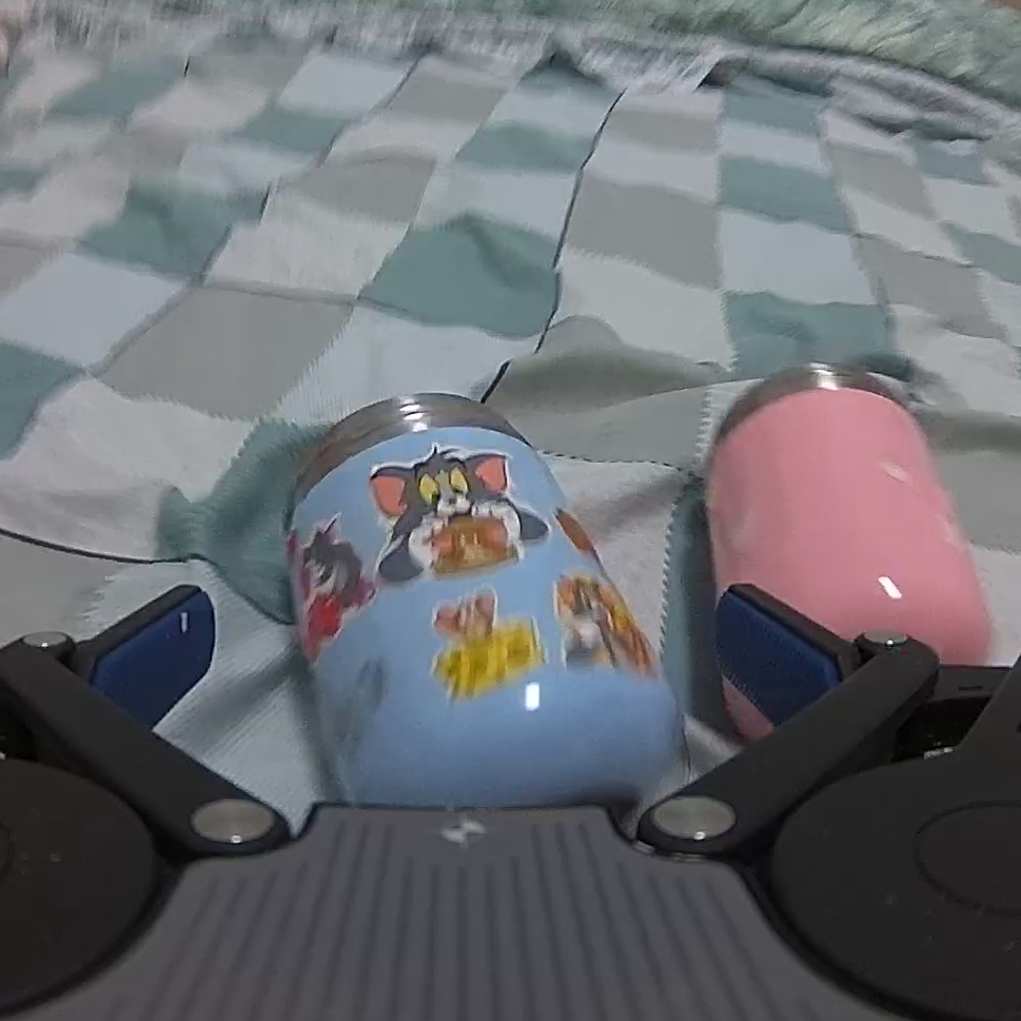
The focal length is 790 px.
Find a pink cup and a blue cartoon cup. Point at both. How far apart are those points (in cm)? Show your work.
Pink cup: pixel (829, 505), depth ≈ 20.0 cm
Blue cartoon cup: pixel (484, 667), depth ≈ 15.1 cm
Difference across the image ≈ 9.9 cm
Depth difference = 20.0 - 15.1 = 4.9 cm
Straight-line distance = √(difference across the image² + depth difference²) = √(9.9² + 4.9²) = 11.0 cm
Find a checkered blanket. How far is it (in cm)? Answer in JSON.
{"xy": [168, 248], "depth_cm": 44.0}
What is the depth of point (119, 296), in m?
0.40
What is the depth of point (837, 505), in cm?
19.9
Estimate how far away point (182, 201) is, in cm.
48.5
